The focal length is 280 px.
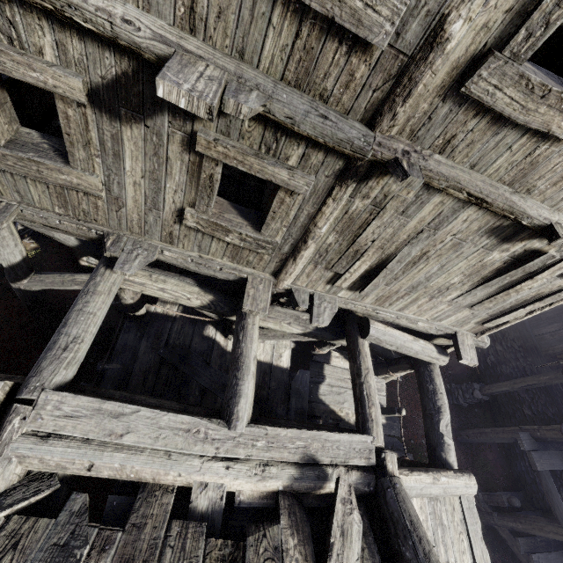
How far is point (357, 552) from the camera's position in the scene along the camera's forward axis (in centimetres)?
306

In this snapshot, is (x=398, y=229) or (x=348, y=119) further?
(x=398, y=229)

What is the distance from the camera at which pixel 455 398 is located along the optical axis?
1106 centimetres

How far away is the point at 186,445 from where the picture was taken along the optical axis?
331 centimetres

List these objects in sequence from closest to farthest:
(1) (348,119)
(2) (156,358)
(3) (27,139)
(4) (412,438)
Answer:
(1) (348,119)
(3) (27,139)
(2) (156,358)
(4) (412,438)

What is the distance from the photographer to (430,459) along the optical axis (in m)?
5.68

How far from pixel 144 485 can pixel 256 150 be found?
3878 millimetres

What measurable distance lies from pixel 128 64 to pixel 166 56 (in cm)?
46

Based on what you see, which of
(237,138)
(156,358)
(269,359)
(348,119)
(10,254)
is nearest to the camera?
(348,119)

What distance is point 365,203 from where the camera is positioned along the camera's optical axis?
138 inches

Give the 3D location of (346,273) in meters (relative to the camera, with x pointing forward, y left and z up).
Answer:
(4.52, -1.04, 0.13)

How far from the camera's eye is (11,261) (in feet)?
16.5

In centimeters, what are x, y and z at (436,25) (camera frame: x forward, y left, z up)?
(218, -120, 198)

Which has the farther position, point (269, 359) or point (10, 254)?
point (269, 359)

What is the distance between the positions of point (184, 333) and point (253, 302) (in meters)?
3.11

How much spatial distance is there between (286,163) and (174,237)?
6.98 feet

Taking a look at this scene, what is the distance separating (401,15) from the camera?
2.10m

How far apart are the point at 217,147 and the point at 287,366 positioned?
583 cm

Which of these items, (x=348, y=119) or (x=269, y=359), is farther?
(x=269, y=359)

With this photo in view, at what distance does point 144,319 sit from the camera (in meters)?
6.72

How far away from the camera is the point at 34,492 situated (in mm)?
2707

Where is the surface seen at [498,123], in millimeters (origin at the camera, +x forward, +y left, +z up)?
(2699, -2079, 1514)

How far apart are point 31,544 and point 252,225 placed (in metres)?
3.90
